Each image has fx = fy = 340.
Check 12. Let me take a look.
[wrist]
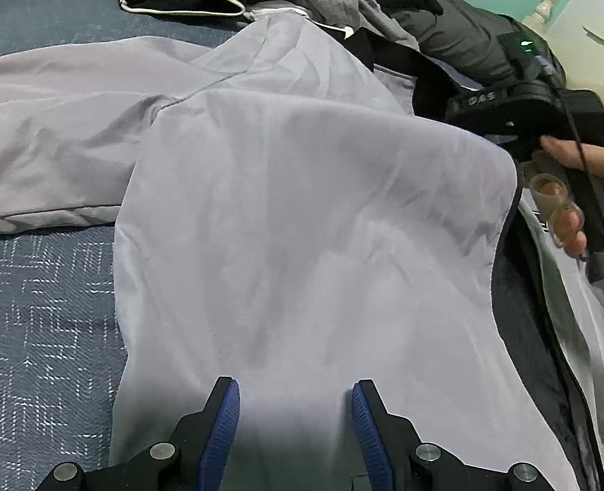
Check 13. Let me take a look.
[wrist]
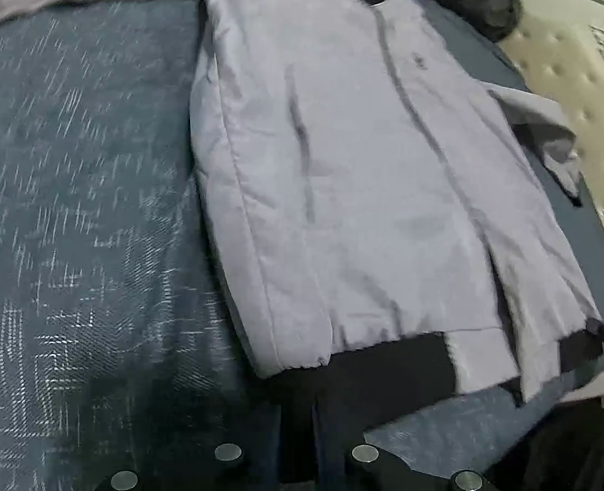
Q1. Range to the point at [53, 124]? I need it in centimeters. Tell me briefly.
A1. I'd say 13.6 cm.

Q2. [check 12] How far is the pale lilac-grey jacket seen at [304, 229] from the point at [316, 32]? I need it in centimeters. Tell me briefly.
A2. Just about 21.0 cm.

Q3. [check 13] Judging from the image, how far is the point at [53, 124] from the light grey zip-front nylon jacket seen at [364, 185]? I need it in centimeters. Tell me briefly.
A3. I'd say 18.4 cm.

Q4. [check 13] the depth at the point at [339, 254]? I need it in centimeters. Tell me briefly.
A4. 17.3 cm.

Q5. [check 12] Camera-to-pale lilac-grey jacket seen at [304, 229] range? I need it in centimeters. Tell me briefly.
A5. 14.6 cm, roughly.

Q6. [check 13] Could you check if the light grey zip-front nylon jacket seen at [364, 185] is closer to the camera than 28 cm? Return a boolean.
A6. True

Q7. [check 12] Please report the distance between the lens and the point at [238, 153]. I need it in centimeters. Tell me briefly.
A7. It's about 13.8 cm away.

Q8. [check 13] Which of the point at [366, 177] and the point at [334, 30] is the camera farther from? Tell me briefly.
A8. The point at [334, 30] is farther.

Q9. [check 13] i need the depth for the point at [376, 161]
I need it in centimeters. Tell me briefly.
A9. Close to 22.3 cm.

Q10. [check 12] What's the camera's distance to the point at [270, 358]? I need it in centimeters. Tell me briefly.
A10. I'd estimate 11.7 cm.

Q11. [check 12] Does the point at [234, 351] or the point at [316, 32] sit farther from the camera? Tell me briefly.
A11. It would be the point at [316, 32].

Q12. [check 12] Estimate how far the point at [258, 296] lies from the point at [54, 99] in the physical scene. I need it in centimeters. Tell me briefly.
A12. Estimated: 15.1 cm.

